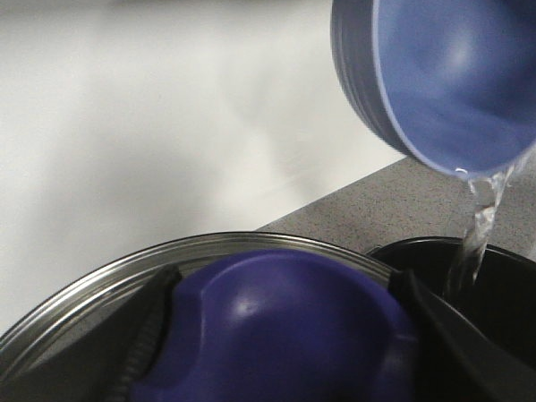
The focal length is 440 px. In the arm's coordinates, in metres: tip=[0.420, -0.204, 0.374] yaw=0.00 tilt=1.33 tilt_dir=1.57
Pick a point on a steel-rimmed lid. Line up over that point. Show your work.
Steel-rimmed lid: pixel (180, 258)
Going straight down, the gripper lands at: (285, 300)
Gap right in the picture ~ -0.038 m
Gap up in the picture ~ 0.043 m
Picture right, in the arm's axes = (cos(yaw), sin(yaw)) = (cos(0.00), sin(0.00)) = (1.000, 0.000)
Picture up, in the arm's axes = (-sin(yaw), cos(yaw)) = (0.000, 1.000)
Move = gap right * picture right + gap up * picture up = -0.038 * (1.000, 0.000) + 0.043 * (0.000, 1.000) = (-0.038, 0.043) m
Goal = tip + move = (0.420, -0.204) + (-0.038, 0.043) = (0.382, -0.161) m
Length of the move = sqrt((-0.038)**2 + 0.043**2) = 0.057 m
Lined up to begin with (within 0.02 m)? 0.057 >= 0.02, so no
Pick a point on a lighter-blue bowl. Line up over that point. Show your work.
Lighter-blue bowl: pixel (456, 67)
Going straight down, the gripper lands at: (285, 300)
Gap right in the picture ~ 0.098 m
Gap up in the picture ~ 0.166 m
Picture right, in the arm's axes = (cos(yaw), sin(yaw)) = (cos(0.00), sin(0.00)) = (1.000, 0.000)
Picture up, in the arm's axes = (-sin(yaw), cos(yaw)) = (0.000, 1.000)
Move = gap right * picture right + gap up * picture up = 0.098 * (1.000, 0.000) + 0.166 * (0.000, 1.000) = (0.098, 0.166) m
Goal = tip + move = (0.420, -0.204) + (0.098, 0.166) = (0.518, -0.038) m
Length of the move = sqrt(0.098**2 + 0.166**2) = 0.193 m
Lined up to begin with (within 0.02 m)? 0.193 >= 0.02, so no
